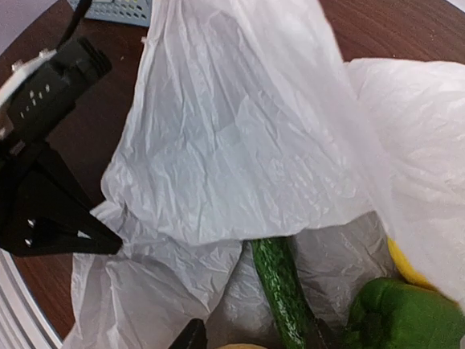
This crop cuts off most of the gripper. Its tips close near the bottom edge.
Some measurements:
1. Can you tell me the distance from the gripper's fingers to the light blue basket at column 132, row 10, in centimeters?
35.8 centimeters
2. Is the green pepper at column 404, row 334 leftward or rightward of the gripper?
Right
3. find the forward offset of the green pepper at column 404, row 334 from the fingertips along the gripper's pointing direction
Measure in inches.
0.6 inches
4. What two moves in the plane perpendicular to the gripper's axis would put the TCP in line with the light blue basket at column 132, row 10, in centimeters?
Left 15.1 centimeters; up 18.2 centimeters
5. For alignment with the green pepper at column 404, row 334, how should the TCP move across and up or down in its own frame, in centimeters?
Right 8.4 centimeters; down 3.6 centimeters
